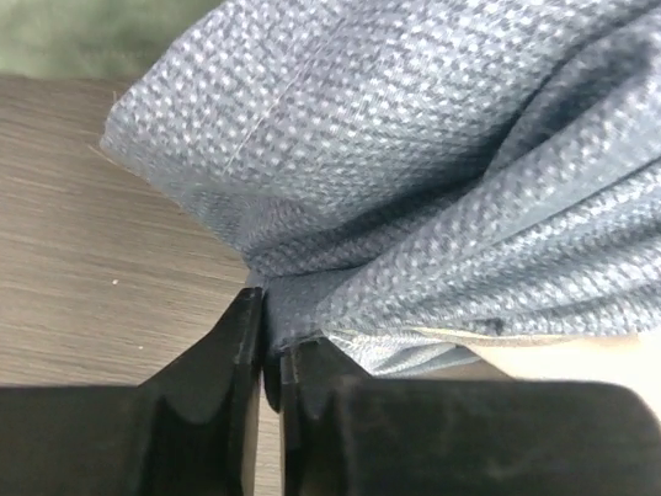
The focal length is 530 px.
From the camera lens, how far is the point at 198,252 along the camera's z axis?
1.140 ft

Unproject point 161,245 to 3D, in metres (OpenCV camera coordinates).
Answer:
(-0.111, -0.002, 0.341)

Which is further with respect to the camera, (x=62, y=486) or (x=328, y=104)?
(x=328, y=104)

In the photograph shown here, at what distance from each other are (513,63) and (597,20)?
0.048 ft

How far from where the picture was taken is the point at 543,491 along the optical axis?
0.032 meters

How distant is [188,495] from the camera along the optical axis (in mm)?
46

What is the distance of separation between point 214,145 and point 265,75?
17 mm

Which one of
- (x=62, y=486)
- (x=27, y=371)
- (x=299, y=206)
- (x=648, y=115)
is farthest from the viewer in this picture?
(x=27, y=371)

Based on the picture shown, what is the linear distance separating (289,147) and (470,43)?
0.038 meters

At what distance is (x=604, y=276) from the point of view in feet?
0.373

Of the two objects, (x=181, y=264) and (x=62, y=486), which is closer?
(x=62, y=486)

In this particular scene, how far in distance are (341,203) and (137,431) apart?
8.5 centimetres

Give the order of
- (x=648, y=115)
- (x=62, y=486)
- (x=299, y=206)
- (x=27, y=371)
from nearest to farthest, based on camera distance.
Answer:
(x=62, y=486) < (x=648, y=115) < (x=299, y=206) < (x=27, y=371)

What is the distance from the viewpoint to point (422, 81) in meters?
0.100

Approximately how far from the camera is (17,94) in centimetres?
31.6

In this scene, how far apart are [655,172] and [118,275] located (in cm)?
30.3

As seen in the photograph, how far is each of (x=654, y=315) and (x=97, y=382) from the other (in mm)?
308

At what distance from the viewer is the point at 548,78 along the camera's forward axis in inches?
4.03

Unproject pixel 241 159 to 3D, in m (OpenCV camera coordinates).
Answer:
(-0.018, -0.018, 0.105)

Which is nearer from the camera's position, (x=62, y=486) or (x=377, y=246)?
(x=62, y=486)

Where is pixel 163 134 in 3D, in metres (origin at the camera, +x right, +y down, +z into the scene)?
(-0.033, -0.022, 0.100)

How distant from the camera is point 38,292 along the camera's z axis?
1.040ft

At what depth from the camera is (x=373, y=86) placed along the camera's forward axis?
100 mm
